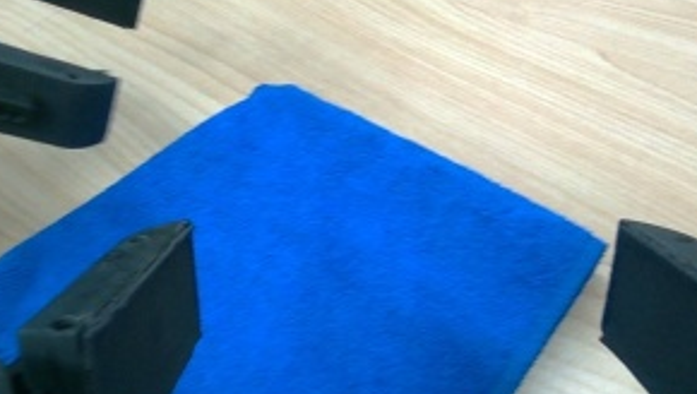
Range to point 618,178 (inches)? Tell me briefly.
I'd estimate 7.5 inches.
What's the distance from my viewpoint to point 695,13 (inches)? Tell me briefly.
It's about 9.6 inches away.
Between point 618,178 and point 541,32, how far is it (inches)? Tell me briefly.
I'd say 3.7 inches.
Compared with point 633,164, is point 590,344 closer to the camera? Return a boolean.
true
